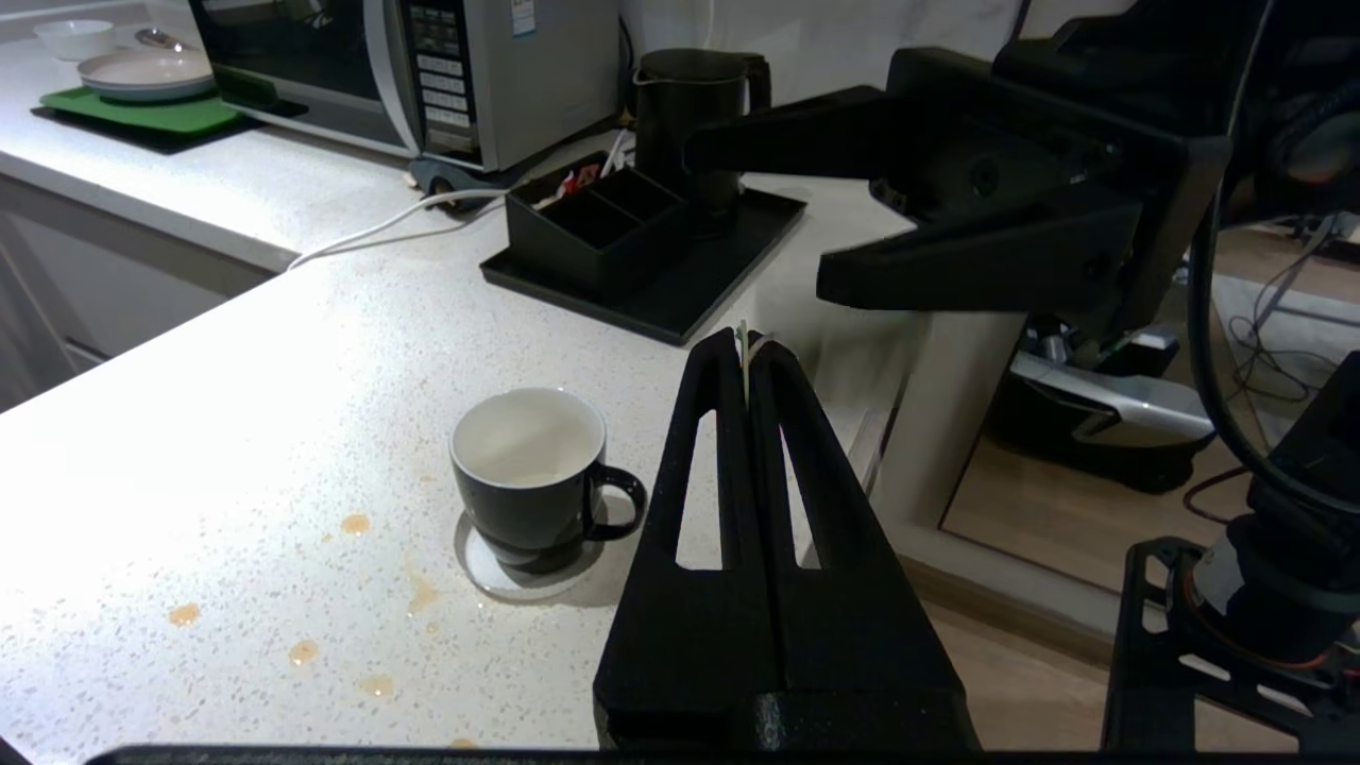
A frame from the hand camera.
How much jaw opening does the cup located at (526,442) require? approx. 89 millimeters
how far is it the black tray located at (667,309) to the cup located at (526,442) approx. 306 millimeters
Which one's nearer, the black tray located at (667,309) or the cup located at (526,442)? the cup
